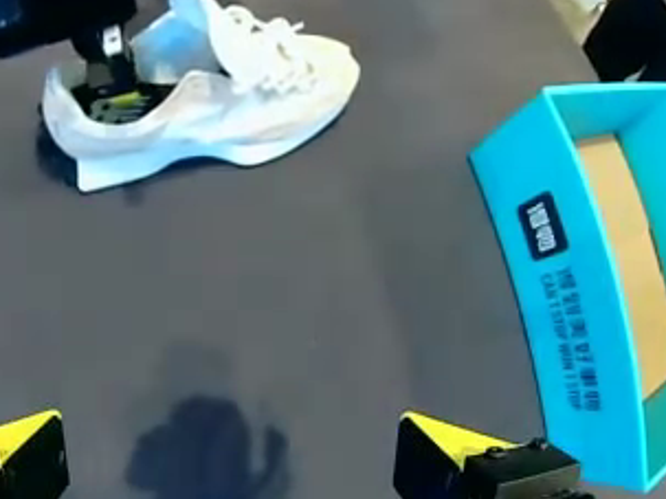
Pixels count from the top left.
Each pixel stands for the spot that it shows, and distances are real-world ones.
Query: Compute the norm of the vector from pixel [429, 196] to pixel [587, 231]. Roughly is fine.
Result: 0.17 metres
Query: depth of pixel [249, 141]
Roughly is fine.
Result: 0.39 metres
Query: Find the depth of pixel [517, 42]. Roughly is fine.
Result: 0.57 metres
Query: What depth does the camera see pixel [58, 258] at? Roughly is fine.
Result: 0.35 metres
